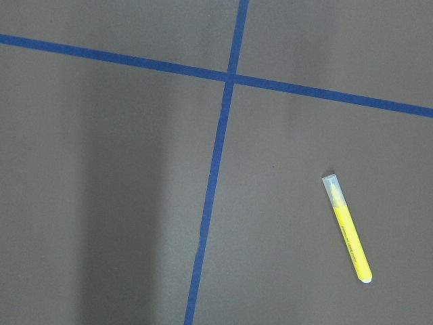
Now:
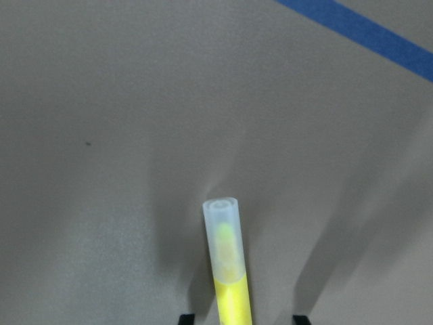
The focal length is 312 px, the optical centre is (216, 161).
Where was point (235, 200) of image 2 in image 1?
[335, 173]
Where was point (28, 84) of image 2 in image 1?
[251, 149]
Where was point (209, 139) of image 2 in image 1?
[319, 153]
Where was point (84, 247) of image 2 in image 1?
[279, 208]
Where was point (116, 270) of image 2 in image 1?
[293, 215]
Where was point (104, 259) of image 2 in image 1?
[287, 212]
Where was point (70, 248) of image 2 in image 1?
[273, 210]
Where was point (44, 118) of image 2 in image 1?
[258, 160]
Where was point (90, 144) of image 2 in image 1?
[276, 166]
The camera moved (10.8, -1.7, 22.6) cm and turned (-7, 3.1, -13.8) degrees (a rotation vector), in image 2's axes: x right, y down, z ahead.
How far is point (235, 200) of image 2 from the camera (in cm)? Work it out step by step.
Same point in image 1: (335, 173)
Lens distortion: small
With the camera's turn undone = (335, 173) rotated by (7, -3.1, 13.8) degrees = (314, 161)
Shift in x = 314 - 235 = 79 px
Pixels from centre = 314 - 216 = 98 px
Depth = (focal length * move right - pixels from centre * move ahead) / shift = (312 * 10.8 - 98 * 22.6) / 79 = (3369.6 - 2214.8) / 79 = 1154.8 / 79 = 14.6 cm
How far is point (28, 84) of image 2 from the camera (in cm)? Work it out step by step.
Same point in image 1: (251, 149)
Lens distortion: small
With the camera's turn undone = (251, 149) rotated by (7, -3.1, 13.8) degrees = (241, 118)
Shift in x = 241 - 28 = 213 px
Pixels from centre = 241 - 216 = 25 px
Depth = (focal length * move right - pixels from centre * move ahead) / shift = (312 * 10.8 - 25 * 22.6) / 213 = (3369.6 - 565) / 213 = 2804.6 / 213 = 13.2 cm
